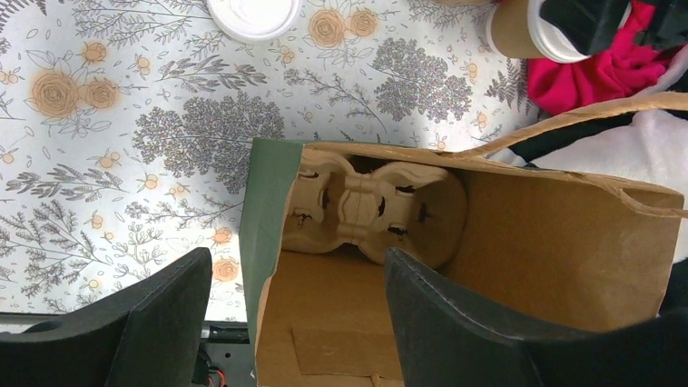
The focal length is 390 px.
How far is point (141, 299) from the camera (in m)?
0.090
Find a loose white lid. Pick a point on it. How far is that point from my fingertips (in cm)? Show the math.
Where the fingertips would meet: at (299, 249), depth ~ 14.9 cm
Loose white lid: at (255, 5), depth ~ 37.4 cm
Forward = object depth - fingertip depth = 37.4 - 14.9 = 22.5 cm
Right of the fingertips ~ -4.6 cm
Down from the fingertips ~ -20.6 cm
Total distance = sqrt(forward**2 + right**2 + down**2) = sqrt(22.5**2 + (-4.6)**2 + (-20.6)**2) = 30.9 cm
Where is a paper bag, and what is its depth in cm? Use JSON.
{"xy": [545, 252], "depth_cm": 27.6}
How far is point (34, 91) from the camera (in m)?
0.371
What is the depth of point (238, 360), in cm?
45.5
